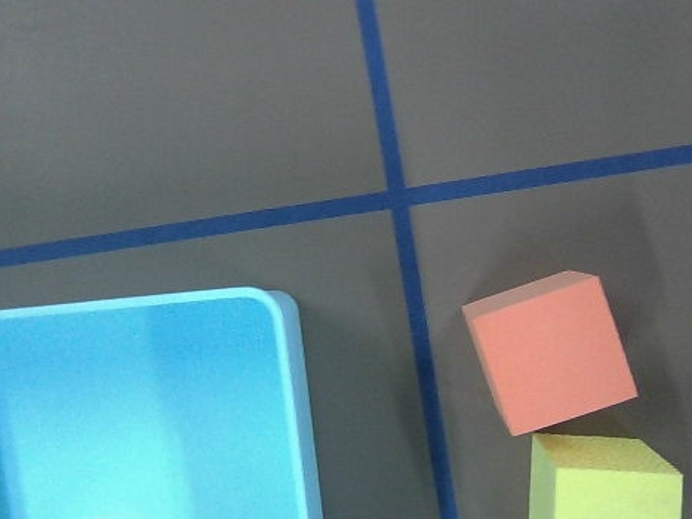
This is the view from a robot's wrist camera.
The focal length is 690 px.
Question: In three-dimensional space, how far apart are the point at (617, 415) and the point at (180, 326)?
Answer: roughly 10 inches

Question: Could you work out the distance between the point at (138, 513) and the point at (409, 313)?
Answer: roughly 8 inches

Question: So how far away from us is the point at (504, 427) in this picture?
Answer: roughly 15 inches

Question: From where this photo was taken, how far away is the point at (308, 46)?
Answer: roughly 15 inches

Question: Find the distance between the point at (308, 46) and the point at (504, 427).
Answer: roughly 9 inches

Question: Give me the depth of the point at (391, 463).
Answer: roughly 15 inches

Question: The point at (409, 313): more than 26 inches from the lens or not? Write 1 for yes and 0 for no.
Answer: 0

